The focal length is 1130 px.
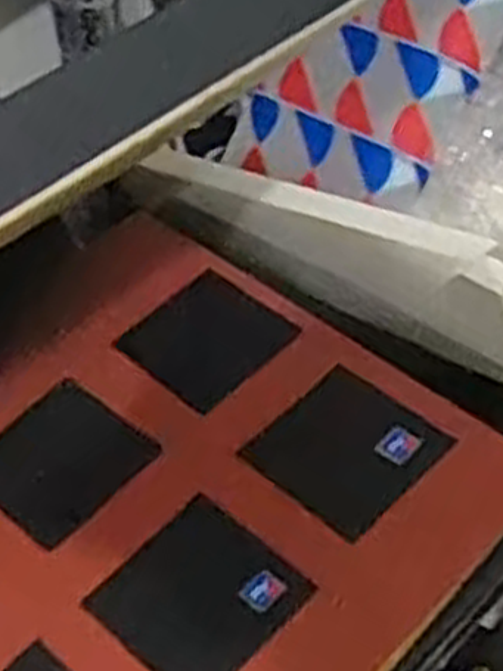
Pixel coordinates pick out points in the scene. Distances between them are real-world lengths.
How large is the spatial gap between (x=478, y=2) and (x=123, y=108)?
0.31 metres

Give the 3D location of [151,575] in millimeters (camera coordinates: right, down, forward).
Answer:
(-54, 132, 651)

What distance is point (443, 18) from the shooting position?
851 mm

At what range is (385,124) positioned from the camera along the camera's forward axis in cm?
86.3

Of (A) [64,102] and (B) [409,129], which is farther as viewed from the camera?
(A) [64,102]

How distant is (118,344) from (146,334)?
0.02m

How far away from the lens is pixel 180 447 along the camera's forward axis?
70.3 cm

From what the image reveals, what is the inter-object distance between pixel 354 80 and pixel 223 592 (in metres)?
0.43

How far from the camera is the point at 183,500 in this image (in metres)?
0.67

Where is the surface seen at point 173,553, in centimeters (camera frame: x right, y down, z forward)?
(-4.2, 12.1, 65.6)

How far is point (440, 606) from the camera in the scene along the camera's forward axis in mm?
624

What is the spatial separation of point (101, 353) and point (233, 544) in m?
0.18

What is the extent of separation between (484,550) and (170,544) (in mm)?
177

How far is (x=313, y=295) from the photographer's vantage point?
89.9 centimetres

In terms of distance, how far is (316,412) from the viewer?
0.70 meters

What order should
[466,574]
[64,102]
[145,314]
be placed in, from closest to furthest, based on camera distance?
[466,574], [145,314], [64,102]

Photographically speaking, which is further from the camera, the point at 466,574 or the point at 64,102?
the point at 64,102

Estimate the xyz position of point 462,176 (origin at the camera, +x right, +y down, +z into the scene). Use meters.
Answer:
(0.163, -0.124, 0.858)

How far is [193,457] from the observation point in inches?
27.26

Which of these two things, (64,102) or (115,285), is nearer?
(115,285)

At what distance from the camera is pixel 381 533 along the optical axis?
2.118ft

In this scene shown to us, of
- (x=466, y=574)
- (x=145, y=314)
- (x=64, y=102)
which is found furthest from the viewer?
(x=64, y=102)

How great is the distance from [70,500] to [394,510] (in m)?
0.19
